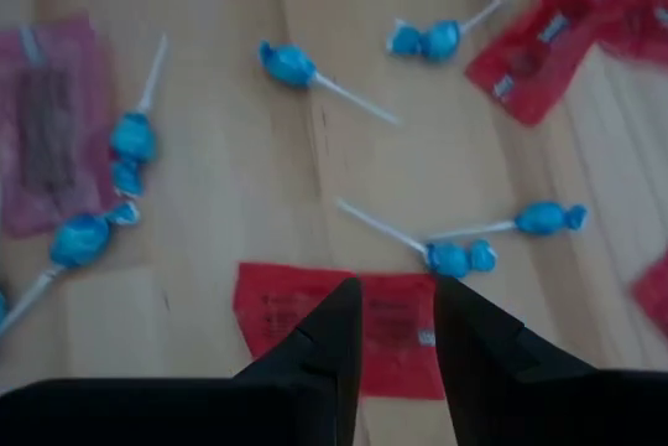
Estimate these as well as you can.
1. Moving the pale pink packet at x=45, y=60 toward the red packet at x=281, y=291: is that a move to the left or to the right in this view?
Right
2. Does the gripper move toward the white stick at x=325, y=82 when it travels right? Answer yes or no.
No
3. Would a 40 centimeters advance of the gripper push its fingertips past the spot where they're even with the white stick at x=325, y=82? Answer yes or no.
Yes
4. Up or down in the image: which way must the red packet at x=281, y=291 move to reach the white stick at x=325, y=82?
Up
